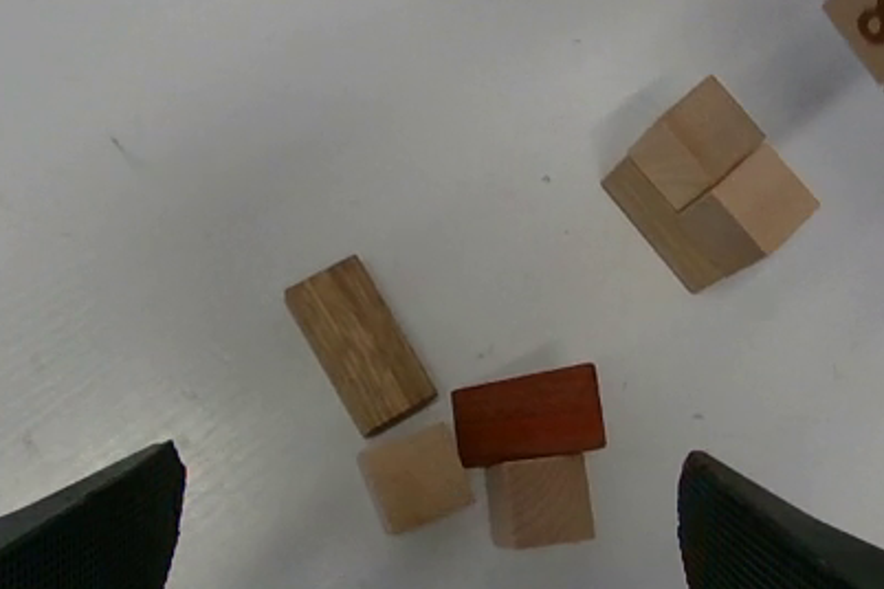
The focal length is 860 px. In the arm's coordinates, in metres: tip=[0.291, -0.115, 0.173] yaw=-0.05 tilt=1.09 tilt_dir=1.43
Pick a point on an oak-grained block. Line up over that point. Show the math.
Oak-grained block: at (357, 346)
Going straight down, the gripper lands at: (364, 503)
Error right in the image ≈ -0.006 m
Error up in the image ≈ 0.055 m
Image right, in the arm's axes = (cos(yaw), sin(yaw)) = (cos(-0.05), sin(-0.05)) = (0.999, -0.050)
Image up, in the arm's axes = (-sin(yaw), cos(yaw)) = (0.050, 0.999)
Move = error right × image right + error up × image up = -0.006 × (0.999, -0.050) + 0.055 × (0.050, 0.999) = (-0.003, 0.055) m
New position = tip + move = (0.291, -0.115) + (-0.003, 0.055) = (0.288, -0.060) m
Length of the move = √((-0.003)² + 0.055²) = 0.055 m
Lined up already (within 0.02 m)? 0.055 ≥ 0.02, so no
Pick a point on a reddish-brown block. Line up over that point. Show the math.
Reddish-brown block: at (528, 414)
Going straight down, the gripper lands at: (364, 503)
Error right in the image ≈ 0.056 m
Error up in the image ≈ 0.031 m
Image right, in the arm's axes = (cos(yaw), sin(yaw)) = (cos(-0.05), sin(-0.05)) = (0.999, -0.050)
Image up, in the arm's axes = (-sin(yaw), cos(yaw)) = (0.050, 0.999)
Move = error right × image right + error up × image up = 0.056 × (0.999, -0.050) + 0.031 × (0.050, 0.999) = (0.057, 0.028) m
New position = tip + move = (0.291, -0.115) + (0.057, 0.028) = (0.348, -0.087) m
Length of the move = √(0.057² + 0.028²) = 0.064 m
Lined up already (within 0.02 m)? 0.064 ≥ 0.02, so no
